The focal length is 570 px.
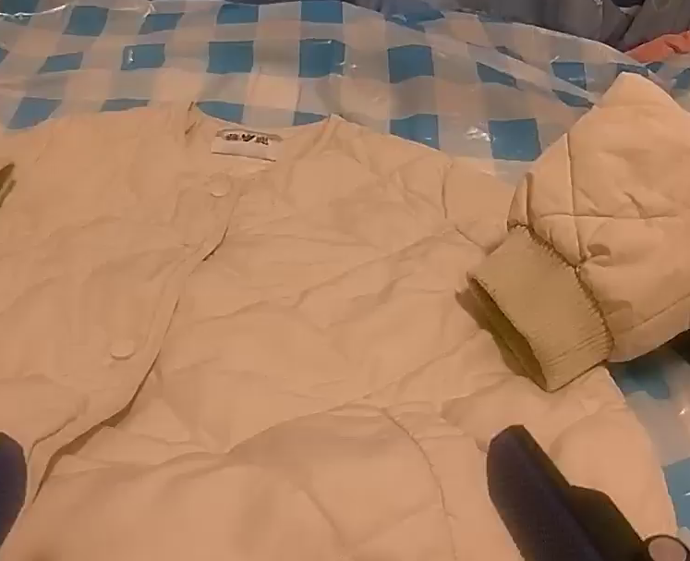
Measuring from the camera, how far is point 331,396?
29.4 cm

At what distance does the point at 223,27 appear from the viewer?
26.77 inches

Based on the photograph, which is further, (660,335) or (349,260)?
(349,260)

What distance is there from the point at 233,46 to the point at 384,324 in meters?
0.48

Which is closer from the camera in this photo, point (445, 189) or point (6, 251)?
point (6, 251)

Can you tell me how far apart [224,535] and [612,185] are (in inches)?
12.00

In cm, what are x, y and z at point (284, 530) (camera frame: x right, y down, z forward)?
(-1.8, 8.2, 17.5)

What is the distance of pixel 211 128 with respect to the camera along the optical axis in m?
0.58

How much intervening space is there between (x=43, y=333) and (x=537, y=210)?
1.008ft

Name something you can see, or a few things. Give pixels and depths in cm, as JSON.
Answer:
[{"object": "white quilted jacket", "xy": [255, 363], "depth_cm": 30.2}, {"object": "blue checked plastic bed cover", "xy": [347, 49], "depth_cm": 66.5}]

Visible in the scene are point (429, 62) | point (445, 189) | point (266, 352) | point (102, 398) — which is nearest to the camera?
point (102, 398)

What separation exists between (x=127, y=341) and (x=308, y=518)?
17.0 centimetres

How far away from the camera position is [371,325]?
34.0cm

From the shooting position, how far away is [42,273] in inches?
13.56

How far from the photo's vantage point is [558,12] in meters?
0.84

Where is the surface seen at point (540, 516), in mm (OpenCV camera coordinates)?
(37, 42, 94)

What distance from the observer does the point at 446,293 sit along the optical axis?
1.222 feet

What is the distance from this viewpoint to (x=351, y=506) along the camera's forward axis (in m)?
0.19
